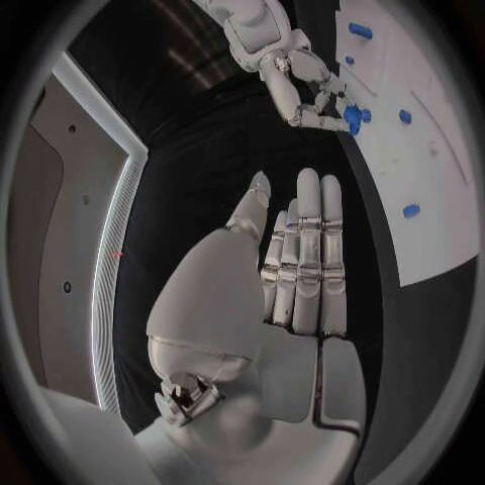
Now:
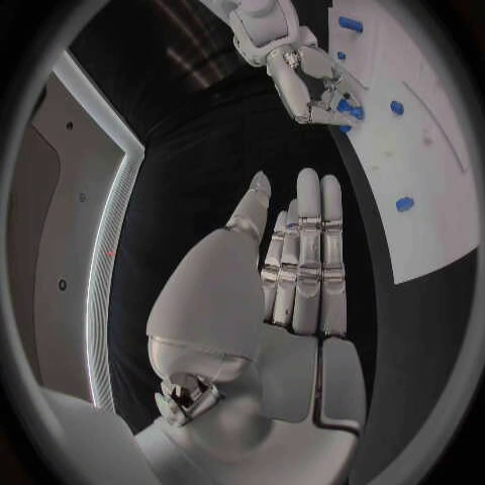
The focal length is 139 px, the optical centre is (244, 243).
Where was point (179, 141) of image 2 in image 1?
[182, 143]
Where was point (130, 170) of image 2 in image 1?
[134, 171]
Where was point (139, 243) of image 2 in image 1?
[144, 244]
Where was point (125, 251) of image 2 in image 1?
[130, 252]
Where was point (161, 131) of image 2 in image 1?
[164, 133]
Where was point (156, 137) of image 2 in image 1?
[159, 139]
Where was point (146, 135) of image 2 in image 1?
[149, 137]
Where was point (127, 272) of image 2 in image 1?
[132, 274]
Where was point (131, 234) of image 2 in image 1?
[136, 236]
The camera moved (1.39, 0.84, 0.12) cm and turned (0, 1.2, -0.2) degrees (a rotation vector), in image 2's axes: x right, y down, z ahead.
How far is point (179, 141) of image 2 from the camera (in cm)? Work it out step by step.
Same point in image 1: (182, 143)
Lens distortion: too large to triangulate
Depth by eye ~ 114.4 cm
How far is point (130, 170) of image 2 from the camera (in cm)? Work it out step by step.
Same point in image 1: (134, 171)
Lens distortion: too large to triangulate
Depth by eye ~ 111.8 cm
